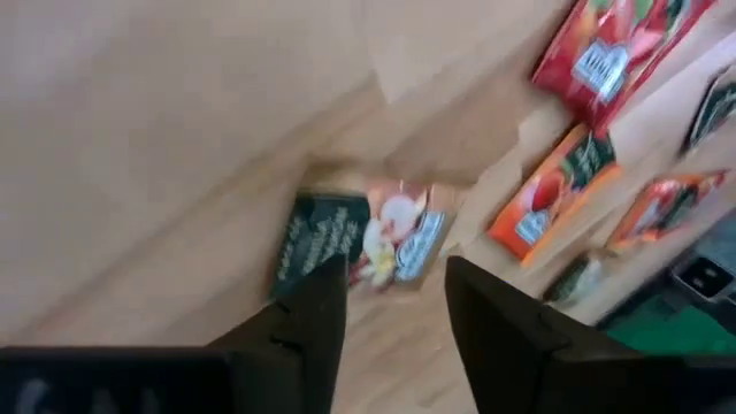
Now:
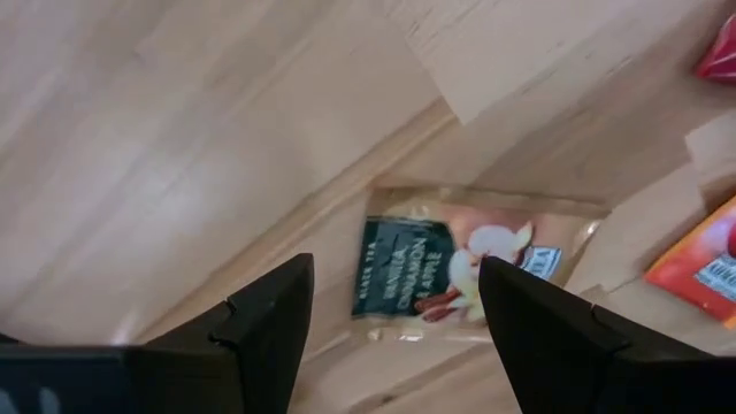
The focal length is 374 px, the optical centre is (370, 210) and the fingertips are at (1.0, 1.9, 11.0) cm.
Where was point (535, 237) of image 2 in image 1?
[428, 205]
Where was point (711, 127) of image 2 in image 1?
[531, 118]
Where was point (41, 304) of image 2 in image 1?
out of view
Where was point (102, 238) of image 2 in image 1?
out of view
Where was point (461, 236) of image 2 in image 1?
[375, 207]
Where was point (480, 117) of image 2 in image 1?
[401, 99]
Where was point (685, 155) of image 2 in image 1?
[517, 138]
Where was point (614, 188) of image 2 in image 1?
[479, 162]
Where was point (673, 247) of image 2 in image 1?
[504, 209]
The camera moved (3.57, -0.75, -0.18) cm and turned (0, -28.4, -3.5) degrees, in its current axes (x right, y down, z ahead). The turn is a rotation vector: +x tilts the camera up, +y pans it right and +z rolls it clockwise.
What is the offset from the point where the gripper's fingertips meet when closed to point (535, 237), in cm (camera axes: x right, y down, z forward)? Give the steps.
In image 1: (428, 205)
Lens distortion: small
Without the rotation = (428, 205) rotated by (0, 28.4, 3.5) degrees = (654, 215)
Shift in x = 654 - 535 = 119 px
Pixels from centre = 654 - 370 = 284 px
Depth = (focal length · move right - pixels from centre · move ahead) / shift = (374 · 3.57 - 284 · (-0.18)) / 119 = (1335.18 - (-51.12)) / 119 = 1386.3 / 119 = 11.6 cm
Right of the camera = (x - centre x) · depth / focal length = (535 - 370) · 11.6 / 374 = 5.1 cm
Down from the camera = (y - centre y) · depth / focal length = (237 - 210) · 11.6 / 374 = 0.8 cm
From the fingertips = (right, down, depth) - fingertips = (5.1, 0.8, 11.6) - (1.0, 1.9, 11.0) = (4.1, -1.1, 0.6) cm
Between the fingers? maybe
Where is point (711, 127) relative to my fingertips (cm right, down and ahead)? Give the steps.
In image 1: (531, 118)
Lens distortion: small
Without the rotation = (531, 118) rotated by (0, 28.4, 3.5) degrees = (853, 96)
Shift in x = 853 - 711 = 142 px
Pixels from centre = 853 - 370 = 483 px
Depth = (focal length · move right - pixels from centre · move ahead) / shift = (374 · 3.57 - 483 · (-0.18)) / 142 = (1335.18 - (-86.94)) / 142 = 1422.12 / 142 = 10.0 cm
Right of the camera = (x - centre x) · depth / focal length = (711 - 370) · 10.0 / 374 = 9.1 cm
Down from the camera = (y - centre y) · depth / focal length = (127 - 210) · 10.0 / 374 = -2.2 cm
From the fingertips = (right, down, depth) - fingertips = (9.1, -2.2, 10.0) - (1.0, 1.9, 11.0) = (8.1, -4.1, -1.0) cm
Between the fingers? no
